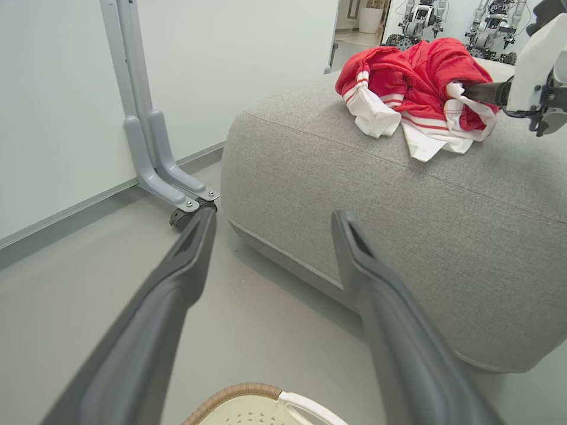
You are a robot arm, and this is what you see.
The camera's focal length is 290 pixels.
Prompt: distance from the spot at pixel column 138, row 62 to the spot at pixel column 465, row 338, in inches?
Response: My estimate is 30.7 inches.

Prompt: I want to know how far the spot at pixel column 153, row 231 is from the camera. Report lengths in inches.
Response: It's 26.9 inches away.

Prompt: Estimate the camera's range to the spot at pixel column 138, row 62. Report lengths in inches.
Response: Around 24.0 inches.

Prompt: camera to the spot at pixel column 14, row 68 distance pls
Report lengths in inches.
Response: Its depth is about 17.0 inches.

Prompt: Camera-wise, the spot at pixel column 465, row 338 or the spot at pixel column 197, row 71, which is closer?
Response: The spot at pixel column 465, row 338 is nearer the lens.

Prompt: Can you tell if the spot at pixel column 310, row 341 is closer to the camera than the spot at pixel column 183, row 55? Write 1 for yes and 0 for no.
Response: 1

